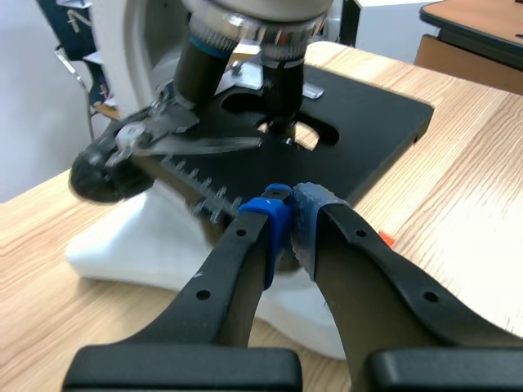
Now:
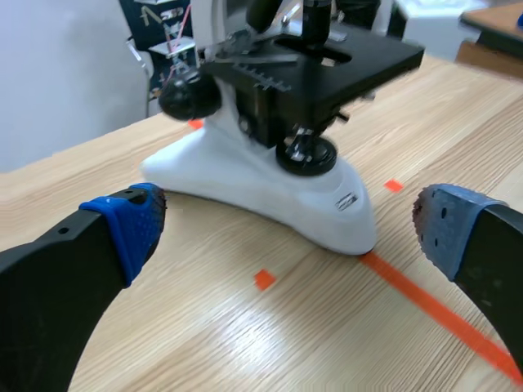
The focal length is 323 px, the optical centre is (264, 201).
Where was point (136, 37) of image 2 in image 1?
[65, 45]
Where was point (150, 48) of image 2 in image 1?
[85, 57]
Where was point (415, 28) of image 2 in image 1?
[369, 18]
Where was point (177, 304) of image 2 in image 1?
out of view
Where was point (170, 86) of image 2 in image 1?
[83, 166]
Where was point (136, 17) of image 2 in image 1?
[62, 22]
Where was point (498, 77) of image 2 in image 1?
[472, 82]
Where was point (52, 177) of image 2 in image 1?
out of view
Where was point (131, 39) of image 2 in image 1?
[61, 48]
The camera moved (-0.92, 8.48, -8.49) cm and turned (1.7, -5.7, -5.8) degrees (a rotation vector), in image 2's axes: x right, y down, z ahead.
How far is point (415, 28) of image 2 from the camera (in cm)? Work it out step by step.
In image 1: (369, 18)
Lens distortion: small
Without the rotation = (369, 18) rotated by (-1.7, 5.7, 5.8) degrees = (422, 37)
Parallax in y = 37 - 28 = 9 px, too small to triangulate
Estimated depth: about 156.7 cm
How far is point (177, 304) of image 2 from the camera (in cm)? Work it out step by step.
In image 1: out of view, so can't triangulate
Estimated depth: about 30.9 cm
